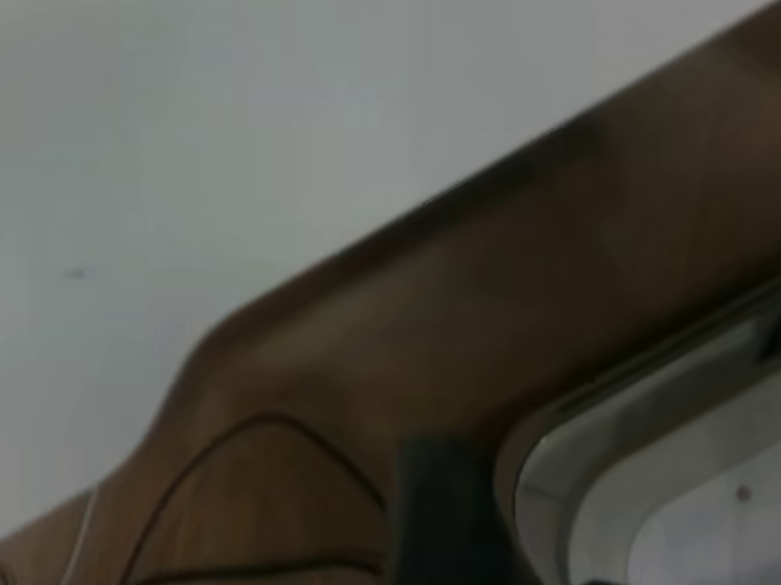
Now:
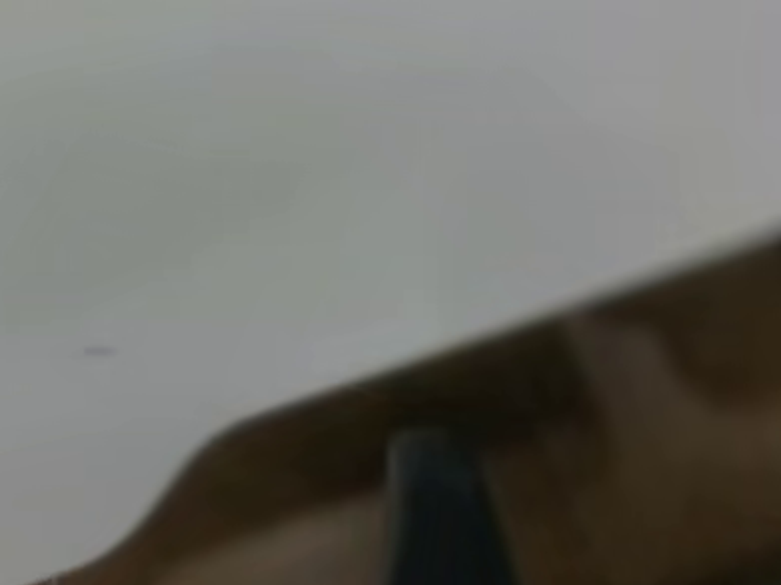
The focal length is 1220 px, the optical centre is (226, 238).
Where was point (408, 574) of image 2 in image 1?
on the gripper
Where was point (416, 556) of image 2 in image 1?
on the gripper
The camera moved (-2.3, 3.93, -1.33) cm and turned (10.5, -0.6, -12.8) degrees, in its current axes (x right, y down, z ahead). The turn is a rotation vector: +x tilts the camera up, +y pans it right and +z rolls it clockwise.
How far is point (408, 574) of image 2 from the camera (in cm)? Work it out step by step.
In image 1: it moves with the camera, so can't triangulate
Depth by eye ≈ 9.8 cm
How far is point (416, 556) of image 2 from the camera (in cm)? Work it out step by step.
In image 1: it moves with the camera, so can't triangulate
Depth by eye ≈ 10.0 cm
